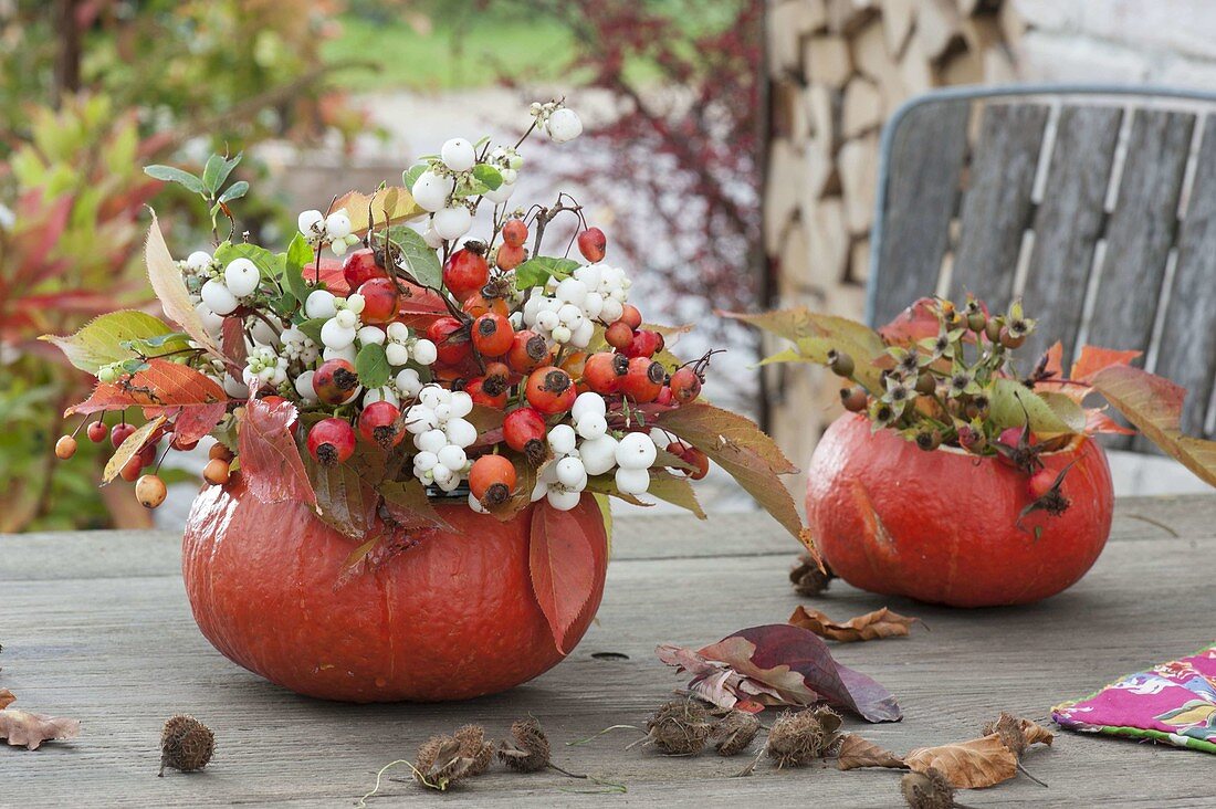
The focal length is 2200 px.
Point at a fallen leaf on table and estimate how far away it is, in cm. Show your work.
Pixel: (778, 673)
Edge pixels: (657, 651), (892, 697)
Apparent span = √((892 - 657)² + (697 - 651)²) = 239 px
Real span ≈ 10.0 cm
Depth = focal length · real span / apparent span = 2200 · 10.0 / 239 = 92.1 cm
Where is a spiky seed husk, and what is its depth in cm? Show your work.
Pixel: (803, 736)
Edge pixels: (767, 753), (839, 717)
Apparent span = √((839 - 767)² + (753 - 717)²) = 80 px
Real span ≈ 3.1 cm
Depth = focal length · real span / apparent span = 2200 · 3.1 / 80 = 85.2 cm
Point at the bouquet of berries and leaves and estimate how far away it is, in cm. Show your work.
Pixel: (408, 358)
Edge pixels: (55, 339), (773, 443)
Apparent span = √((773 - 55)² + (443 - 339)²) = 725 px
Real span ≈ 28.1 cm
Depth = focal length · real span / apparent span = 2200 · 28.1 / 725 = 85.3 cm
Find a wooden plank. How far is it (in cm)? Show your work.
Pixel: (1069, 226)
Edge pixels: (1035, 357), (1091, 108)
Apparent span = √((1091 - 1035)² + (357 - 108)²) = 255 px
Real span ≈ 18.7 cm
Depth = focal length · real span / apparent span = 2200 · 18.7 / 255 = 161.3 cm
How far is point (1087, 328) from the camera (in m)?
1.609
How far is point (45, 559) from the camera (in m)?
1.141
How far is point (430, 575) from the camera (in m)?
0.873
